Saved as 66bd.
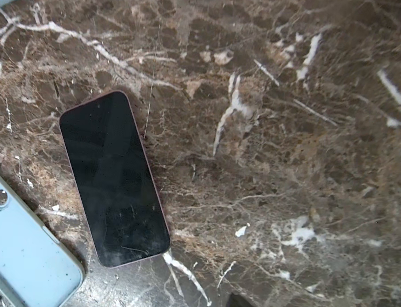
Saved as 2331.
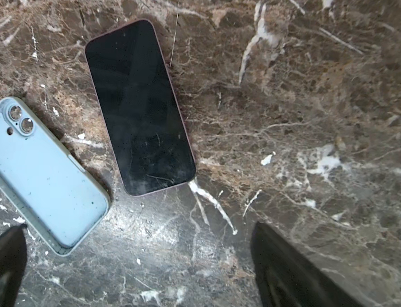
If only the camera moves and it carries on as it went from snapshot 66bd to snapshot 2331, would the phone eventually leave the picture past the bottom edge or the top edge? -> the top edge
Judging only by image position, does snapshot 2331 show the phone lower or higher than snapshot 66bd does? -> higher
